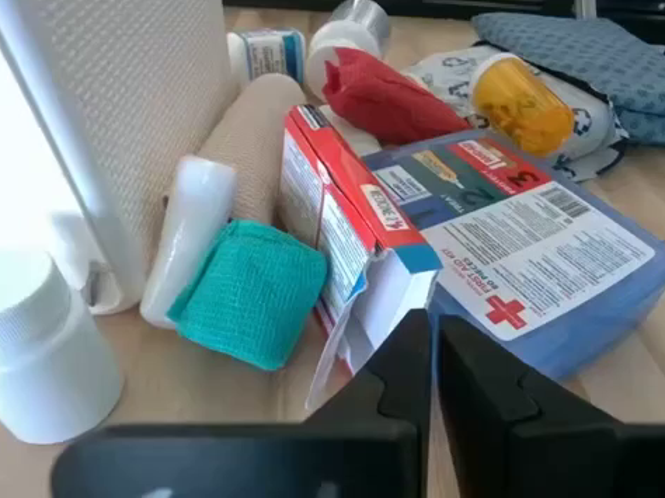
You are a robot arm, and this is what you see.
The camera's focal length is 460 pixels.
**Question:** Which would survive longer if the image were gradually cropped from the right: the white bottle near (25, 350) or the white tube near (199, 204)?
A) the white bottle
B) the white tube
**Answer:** A

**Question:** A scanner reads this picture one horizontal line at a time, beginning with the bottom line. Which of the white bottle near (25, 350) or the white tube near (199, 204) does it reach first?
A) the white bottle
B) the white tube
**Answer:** A

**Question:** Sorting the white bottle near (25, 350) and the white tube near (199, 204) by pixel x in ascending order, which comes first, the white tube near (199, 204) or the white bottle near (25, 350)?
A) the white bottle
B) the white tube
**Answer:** A

